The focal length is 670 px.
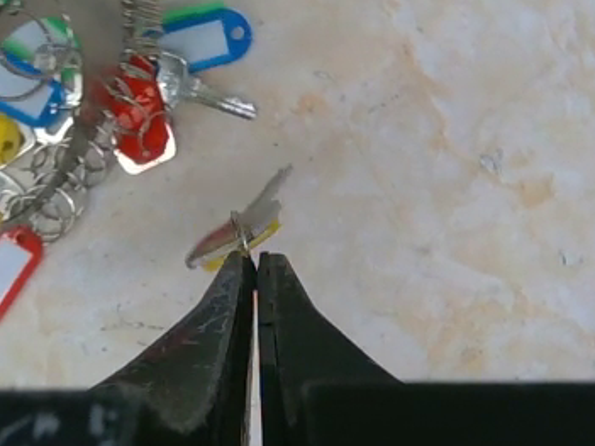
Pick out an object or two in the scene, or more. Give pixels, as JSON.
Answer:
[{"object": "yellow tag", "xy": [246, 226]}]

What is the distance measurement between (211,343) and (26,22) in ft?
0.38

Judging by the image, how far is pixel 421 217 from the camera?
0.986 feet

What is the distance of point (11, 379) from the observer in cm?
27.3

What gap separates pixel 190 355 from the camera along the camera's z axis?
0.09 m

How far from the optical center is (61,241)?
0.894 feet

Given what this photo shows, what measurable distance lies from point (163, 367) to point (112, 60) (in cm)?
13.5

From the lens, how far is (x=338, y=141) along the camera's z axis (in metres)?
0.29

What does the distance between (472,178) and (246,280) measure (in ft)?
0.66

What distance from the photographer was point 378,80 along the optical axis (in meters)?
0.29

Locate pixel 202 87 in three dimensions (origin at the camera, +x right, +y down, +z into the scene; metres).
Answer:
(-0.040, -0.058, 0.278)

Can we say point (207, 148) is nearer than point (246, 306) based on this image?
No

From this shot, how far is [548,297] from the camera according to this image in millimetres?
315

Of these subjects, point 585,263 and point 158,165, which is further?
point 585,263

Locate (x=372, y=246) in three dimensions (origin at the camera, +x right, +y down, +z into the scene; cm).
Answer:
(3.3, 1.0, 29.7)

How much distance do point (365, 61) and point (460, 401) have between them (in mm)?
269

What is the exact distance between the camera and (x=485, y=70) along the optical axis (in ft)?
0.99

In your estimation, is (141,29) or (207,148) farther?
(207,148)
